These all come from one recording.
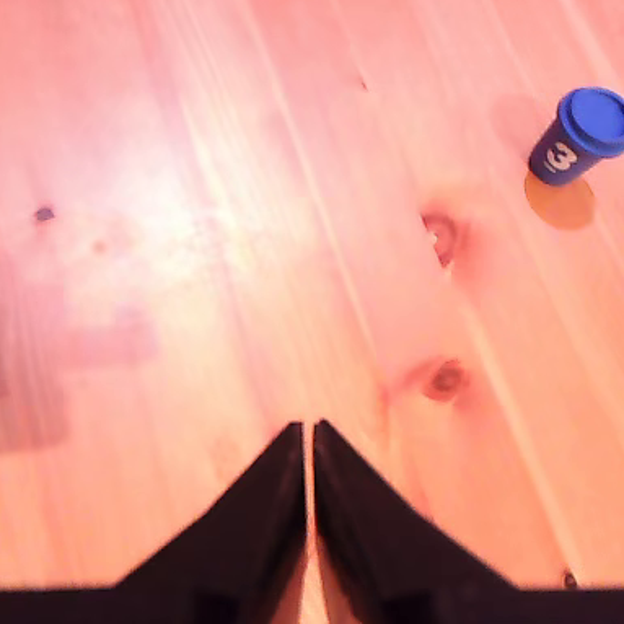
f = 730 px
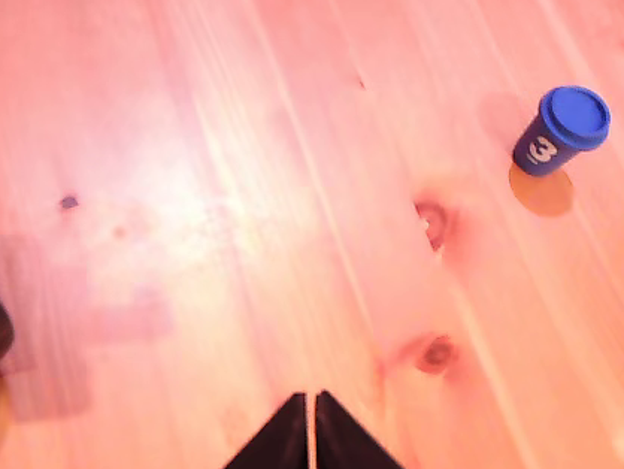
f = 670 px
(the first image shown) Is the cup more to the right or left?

right

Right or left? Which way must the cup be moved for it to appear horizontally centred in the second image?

left

